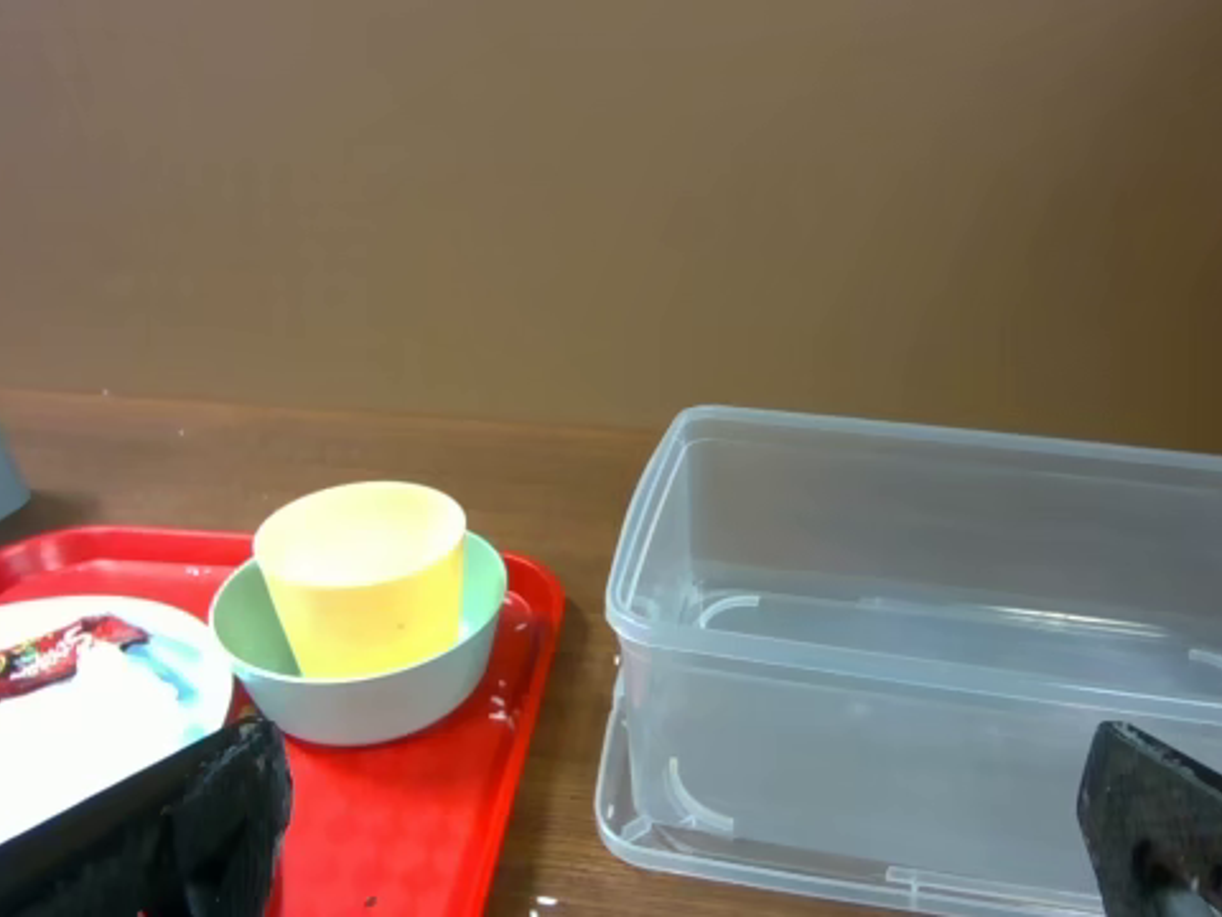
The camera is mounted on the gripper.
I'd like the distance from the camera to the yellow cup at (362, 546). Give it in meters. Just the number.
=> 0.320
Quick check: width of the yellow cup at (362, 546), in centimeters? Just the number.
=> 6.7
